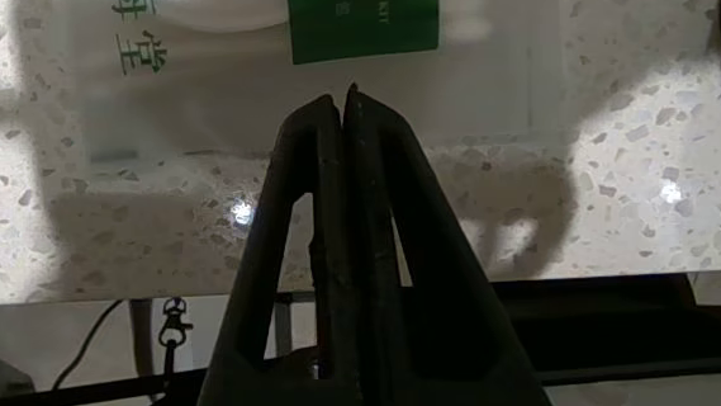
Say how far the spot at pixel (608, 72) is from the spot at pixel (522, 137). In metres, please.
It's about 0.022 metres.

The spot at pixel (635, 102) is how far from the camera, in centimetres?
The camera is 18.3 centimetres from the spot at pixel (635, 102).

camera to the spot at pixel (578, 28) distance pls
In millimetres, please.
Somewhere near 172 millimetres.

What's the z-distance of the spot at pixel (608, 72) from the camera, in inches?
7.0 inches, roughly.

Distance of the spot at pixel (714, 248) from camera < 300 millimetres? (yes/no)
yes

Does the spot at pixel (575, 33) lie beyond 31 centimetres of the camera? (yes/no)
no

